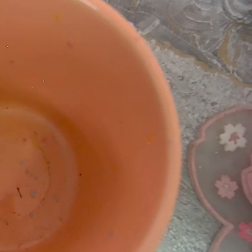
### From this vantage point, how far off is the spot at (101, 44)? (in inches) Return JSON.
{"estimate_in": 3.7}

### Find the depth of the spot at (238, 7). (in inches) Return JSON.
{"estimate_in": 8.5}

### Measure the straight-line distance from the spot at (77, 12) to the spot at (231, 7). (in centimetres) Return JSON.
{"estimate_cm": 14.7}

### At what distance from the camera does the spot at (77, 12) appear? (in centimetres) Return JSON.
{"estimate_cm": 8.8}

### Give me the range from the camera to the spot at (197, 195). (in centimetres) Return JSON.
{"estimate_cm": 19.4}

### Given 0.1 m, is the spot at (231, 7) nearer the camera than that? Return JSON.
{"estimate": false}

